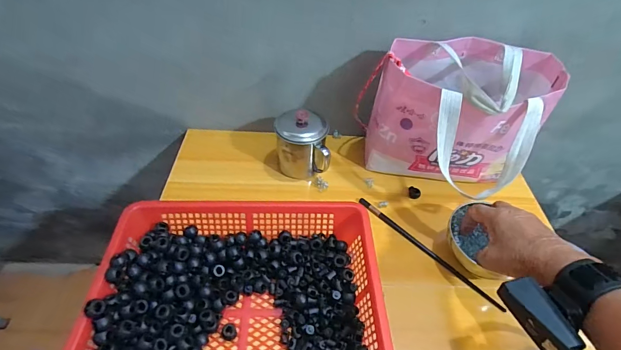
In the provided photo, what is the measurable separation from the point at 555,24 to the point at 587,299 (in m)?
0.414

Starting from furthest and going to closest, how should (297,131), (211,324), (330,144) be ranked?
(330,144), (297,131), (211,324)

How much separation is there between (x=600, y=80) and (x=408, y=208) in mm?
379

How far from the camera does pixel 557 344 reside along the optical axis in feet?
0.933

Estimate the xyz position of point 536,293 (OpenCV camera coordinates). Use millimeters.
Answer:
(206, 108, 314)

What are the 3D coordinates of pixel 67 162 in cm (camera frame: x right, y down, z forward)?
(-50.7, -2.6, 71.8)

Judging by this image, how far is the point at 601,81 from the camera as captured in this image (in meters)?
0.559

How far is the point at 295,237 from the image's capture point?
0.454 m

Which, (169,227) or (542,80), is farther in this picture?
(542,80)

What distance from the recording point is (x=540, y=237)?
1.169 ft

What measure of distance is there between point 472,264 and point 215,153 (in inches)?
17.27

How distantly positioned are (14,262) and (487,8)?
1223 millimetres

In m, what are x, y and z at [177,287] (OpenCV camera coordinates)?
(-0.150, 0.127, 0.390)

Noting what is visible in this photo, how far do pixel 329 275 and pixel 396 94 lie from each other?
25.6 cm

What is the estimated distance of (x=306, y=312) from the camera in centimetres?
40.0

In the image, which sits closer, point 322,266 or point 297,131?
point 322,266

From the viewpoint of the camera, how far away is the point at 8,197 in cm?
83.3

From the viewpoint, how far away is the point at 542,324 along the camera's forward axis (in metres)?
0.296

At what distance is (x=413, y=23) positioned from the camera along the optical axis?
0.507 meters

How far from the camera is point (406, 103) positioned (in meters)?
0.475

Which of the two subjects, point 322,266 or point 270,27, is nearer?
point 322,266

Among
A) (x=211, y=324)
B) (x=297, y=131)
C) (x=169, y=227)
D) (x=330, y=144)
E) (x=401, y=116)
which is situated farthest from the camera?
(x=330, y=144)

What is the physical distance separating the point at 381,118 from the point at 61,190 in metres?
0.723
